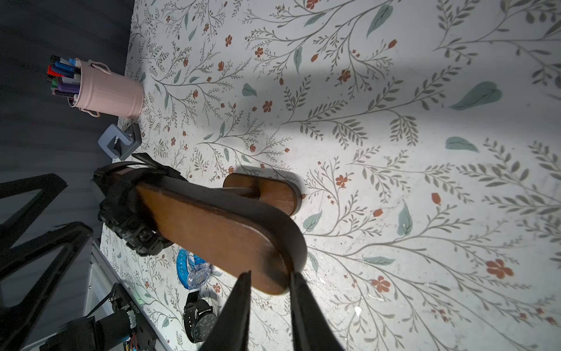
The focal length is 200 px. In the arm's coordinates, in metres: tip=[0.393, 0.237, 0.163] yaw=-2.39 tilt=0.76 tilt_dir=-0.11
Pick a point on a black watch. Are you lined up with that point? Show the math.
Black watch: pixel (199, 317)
Where the gripper would land if it went straight down: (276, 281)
Error right in the image: about -0.214 m
Error up in the image: about -0.144 m
Image right, in the arm's axes = (cos(yaw), sin(yaw)) = (cos(-2.39), sin(-2.39)) = (-0.731, -0.683)
Image up, in the arm's axes = (-sin(yaw), cos(yaw)) = (0.683, -0.731)
Move = error right * image right + error up * image up = -0.214 * (-0.731, -0.683) + (-0.144) * (0.683, -0.731) = (0.058, 0.251) m
Target = tip + move = (0.393, 0.237) + (0.058, 0.251) = (0.451, 0.488) m
Distance to move = sqrt(0.058^2 + 0.251^2) = 0.258 m
Lined up (within 0.02 m)? 0.258 >= 0.02, so no
